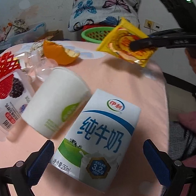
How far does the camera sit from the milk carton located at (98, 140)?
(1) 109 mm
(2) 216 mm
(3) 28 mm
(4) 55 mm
1

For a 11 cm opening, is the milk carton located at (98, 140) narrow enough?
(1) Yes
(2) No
1

